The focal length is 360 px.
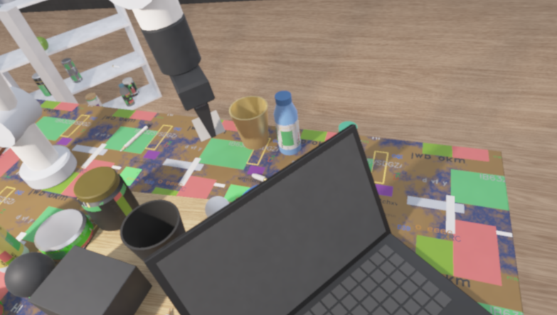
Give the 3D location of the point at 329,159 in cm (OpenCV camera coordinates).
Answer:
(6.6, 0.3, 47.6)

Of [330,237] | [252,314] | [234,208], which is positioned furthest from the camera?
[330,237]

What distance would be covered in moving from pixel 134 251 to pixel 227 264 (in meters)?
0.141

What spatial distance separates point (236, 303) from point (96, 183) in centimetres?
31.8

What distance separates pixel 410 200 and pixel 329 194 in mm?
199

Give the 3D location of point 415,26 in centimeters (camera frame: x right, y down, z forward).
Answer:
(95.6, -91.4, 254.2)

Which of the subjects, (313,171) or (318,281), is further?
(318,281)

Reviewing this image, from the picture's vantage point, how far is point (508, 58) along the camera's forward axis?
2138 millimetres

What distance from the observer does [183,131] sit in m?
0.817

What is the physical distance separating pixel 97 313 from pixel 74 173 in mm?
389

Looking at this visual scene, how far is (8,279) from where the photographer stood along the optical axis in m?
0.531

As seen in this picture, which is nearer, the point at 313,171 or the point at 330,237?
the point at 313,171

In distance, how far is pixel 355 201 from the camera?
51.1 centimetres

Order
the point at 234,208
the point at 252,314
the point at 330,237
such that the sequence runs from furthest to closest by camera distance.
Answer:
the point at 330,237 > the point at 252,314 > the point at 234,208

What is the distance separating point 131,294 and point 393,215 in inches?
16.24

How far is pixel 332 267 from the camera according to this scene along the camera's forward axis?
509mm

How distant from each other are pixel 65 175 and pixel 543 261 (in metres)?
1.494

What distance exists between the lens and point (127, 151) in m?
0.795

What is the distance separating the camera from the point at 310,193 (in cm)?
47.0

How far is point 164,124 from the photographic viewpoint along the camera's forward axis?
2.772ft

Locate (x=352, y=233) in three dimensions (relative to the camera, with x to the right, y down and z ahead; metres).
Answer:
(0.105, 0.108, 0.518)

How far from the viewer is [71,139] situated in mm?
849

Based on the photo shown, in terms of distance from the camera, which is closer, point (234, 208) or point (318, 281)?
point (234, 208)
